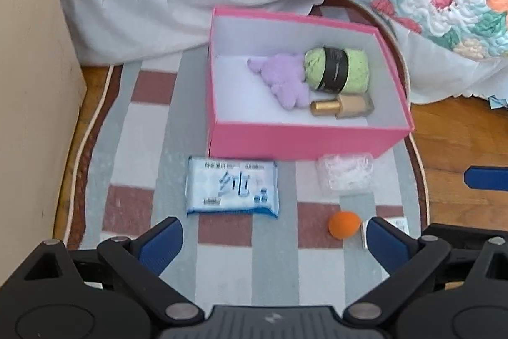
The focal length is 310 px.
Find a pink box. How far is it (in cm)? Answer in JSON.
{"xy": [302, 141], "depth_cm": 40.9}
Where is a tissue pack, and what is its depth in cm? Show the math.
Position in the image: (233, 191)
Opposite edges: (186, 184), (277, 189)
Apparent size = sqrt((277 - 186)^2 + (189 - 184)^2) = 91 px
Actual size ≈ 12.3 cm
Depth = focal length * actual size / apparent size = 310 * 12.3 / 91 = 41.9 cm
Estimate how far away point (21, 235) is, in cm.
24.5
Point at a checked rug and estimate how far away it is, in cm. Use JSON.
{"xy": [135, 158], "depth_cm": 40.8}
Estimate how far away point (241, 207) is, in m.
0.393
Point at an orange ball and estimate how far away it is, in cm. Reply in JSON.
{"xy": [344, 225], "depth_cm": 40.4}
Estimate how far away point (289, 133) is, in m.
0.383
